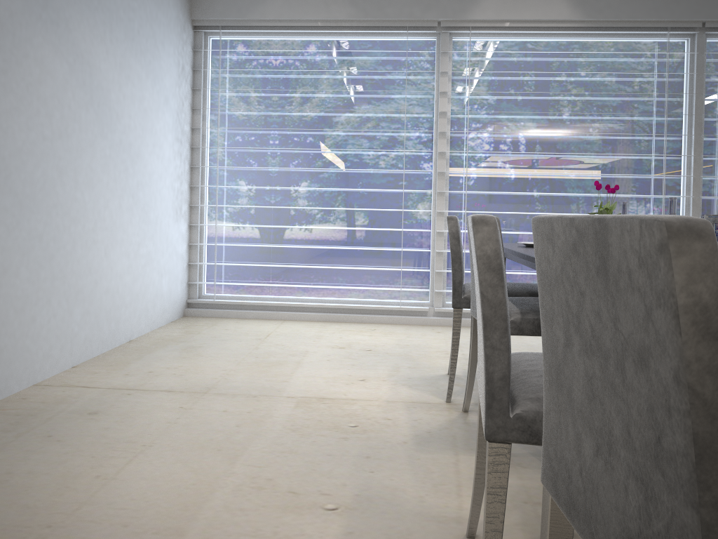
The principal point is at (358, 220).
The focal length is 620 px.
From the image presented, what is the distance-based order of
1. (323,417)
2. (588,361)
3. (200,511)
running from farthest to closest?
(323,417) > (200,511) > (588,361)

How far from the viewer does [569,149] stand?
14.4ft

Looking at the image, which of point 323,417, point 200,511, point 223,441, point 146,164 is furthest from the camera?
point 146,164

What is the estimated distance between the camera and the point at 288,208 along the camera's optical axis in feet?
14.9

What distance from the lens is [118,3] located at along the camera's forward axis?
10.8 feet

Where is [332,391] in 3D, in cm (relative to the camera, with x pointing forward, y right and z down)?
(263, -11, 73)

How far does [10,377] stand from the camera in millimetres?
2470

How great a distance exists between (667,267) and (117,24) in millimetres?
3379

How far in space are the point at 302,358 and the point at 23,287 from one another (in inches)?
53.2

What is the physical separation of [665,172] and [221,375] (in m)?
3.22

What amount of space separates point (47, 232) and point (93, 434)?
1027 millimetres

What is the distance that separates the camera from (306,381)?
2787mm

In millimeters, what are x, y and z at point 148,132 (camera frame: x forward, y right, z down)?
(3735, -1270, -528)

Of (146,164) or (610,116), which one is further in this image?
(610,116)

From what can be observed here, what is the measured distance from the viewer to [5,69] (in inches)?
94.1

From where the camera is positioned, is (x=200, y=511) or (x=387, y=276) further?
(x=387, y=276)

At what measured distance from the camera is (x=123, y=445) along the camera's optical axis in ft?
6.50

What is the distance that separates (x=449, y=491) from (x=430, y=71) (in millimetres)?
3307

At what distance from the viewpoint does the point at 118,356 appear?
3.18m

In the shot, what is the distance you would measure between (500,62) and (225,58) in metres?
2.00

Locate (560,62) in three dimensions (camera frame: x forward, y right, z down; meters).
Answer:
(4.39, 1.43, -1.12)

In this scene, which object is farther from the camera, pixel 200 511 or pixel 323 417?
pixel 323 417

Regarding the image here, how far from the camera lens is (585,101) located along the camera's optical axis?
4.38 meters
